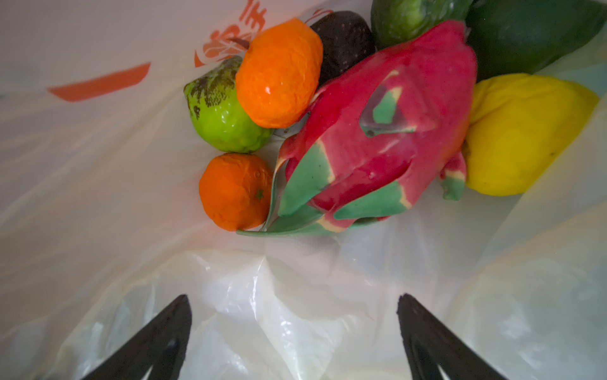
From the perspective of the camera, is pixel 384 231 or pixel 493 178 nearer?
pixel 493 178

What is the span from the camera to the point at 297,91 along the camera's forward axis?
123mm

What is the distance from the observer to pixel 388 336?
19.7 centimetres

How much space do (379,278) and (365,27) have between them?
19.5cm

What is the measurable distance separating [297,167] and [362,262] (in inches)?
5.03

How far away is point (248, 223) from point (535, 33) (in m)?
0.215

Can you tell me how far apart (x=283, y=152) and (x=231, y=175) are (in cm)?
5.5

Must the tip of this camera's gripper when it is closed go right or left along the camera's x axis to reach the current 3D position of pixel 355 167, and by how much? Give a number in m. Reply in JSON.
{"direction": "right", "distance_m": 0.031}

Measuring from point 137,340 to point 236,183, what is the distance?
0.116 meters

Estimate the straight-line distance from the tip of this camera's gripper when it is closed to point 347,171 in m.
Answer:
0.065

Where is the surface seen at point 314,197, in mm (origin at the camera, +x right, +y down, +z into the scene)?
(10, 8, 133)

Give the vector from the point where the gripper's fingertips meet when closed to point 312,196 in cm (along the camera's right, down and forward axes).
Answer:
(1.0, -4.4, 3.1)

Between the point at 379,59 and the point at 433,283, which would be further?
the point at 433,283

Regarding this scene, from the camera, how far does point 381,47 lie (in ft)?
0.480

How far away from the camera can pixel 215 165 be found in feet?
0.593

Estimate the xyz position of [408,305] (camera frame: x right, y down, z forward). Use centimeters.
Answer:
(4.5, 4.6, 8.6)

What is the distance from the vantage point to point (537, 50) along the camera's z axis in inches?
4.69

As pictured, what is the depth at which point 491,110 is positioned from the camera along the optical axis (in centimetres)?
11.4

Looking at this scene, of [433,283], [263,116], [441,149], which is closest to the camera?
[441,149]

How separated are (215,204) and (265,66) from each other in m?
0.110

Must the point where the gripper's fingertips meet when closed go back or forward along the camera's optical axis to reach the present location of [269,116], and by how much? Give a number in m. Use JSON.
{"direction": "forward", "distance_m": 0.034}

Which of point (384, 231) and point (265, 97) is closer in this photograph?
point (265, 97)

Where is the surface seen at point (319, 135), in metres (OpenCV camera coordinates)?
(0.012, -0.024, 0.116)

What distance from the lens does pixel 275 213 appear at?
170 mm

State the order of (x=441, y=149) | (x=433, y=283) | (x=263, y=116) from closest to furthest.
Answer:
(x=441, y=149), (x=263, y=116), (x=433, y=283)

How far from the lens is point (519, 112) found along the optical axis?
0.355 ft

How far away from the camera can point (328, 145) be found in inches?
4.42
